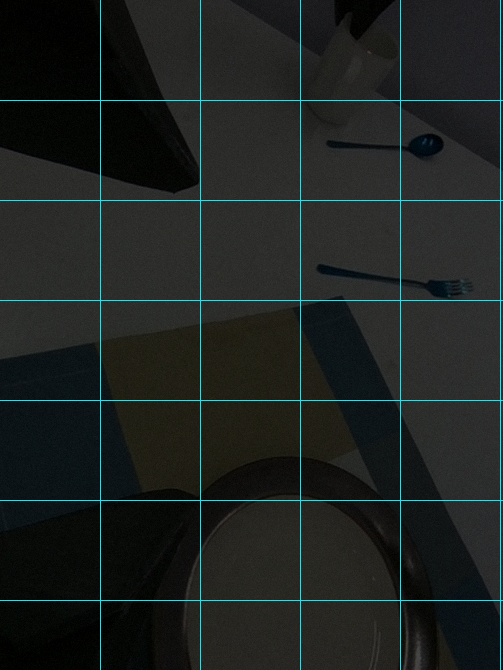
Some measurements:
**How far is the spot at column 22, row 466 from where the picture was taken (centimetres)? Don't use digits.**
Thirty-four centimetres.

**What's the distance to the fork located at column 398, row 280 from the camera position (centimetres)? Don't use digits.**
Fifty-nine centimetres.

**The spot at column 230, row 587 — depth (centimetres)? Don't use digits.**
Thirty-five centimetres.

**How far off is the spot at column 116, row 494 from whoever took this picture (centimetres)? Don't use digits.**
Thirty-five centimetres.

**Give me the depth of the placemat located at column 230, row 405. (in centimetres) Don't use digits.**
Forty-two centimetres.

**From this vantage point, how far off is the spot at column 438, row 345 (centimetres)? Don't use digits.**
Fifty-seven centimetres.

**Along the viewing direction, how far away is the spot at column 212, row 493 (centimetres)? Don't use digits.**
Thirty-six centimetres.

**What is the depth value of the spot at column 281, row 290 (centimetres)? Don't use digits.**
Fifty-one centimetres.

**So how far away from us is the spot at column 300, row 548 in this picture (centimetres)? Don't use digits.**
Thirty-eight centimetres.

